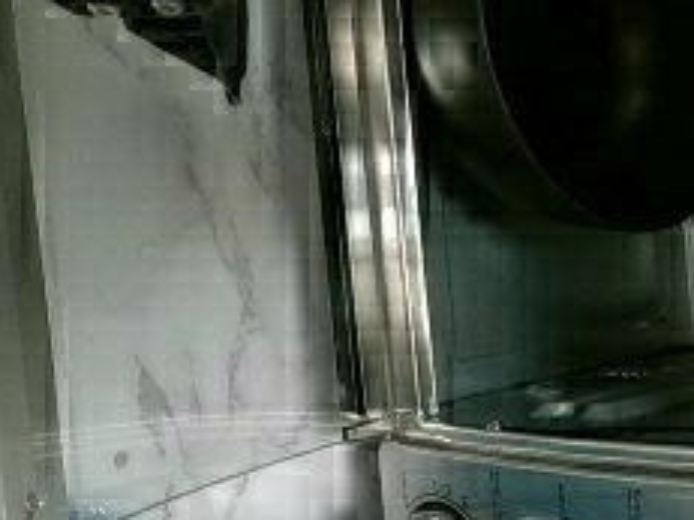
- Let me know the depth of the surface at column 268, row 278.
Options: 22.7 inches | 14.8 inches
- 14.8 inches
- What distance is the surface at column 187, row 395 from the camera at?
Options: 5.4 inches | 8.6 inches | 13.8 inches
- 13.8 inches
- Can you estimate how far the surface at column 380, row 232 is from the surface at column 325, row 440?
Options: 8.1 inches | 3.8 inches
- 3.8 inches
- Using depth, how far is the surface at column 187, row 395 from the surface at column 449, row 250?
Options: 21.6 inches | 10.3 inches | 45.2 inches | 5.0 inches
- 5.0 inches
